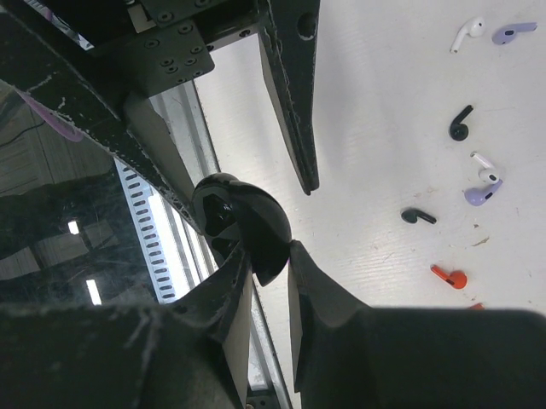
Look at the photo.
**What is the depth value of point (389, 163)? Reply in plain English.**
Its depth is about 0.324 metres.

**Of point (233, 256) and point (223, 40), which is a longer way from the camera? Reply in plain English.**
Point (223, 40).

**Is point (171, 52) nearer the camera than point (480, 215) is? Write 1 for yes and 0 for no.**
1

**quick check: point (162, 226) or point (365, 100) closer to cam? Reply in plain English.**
Looks like point (365, 100).

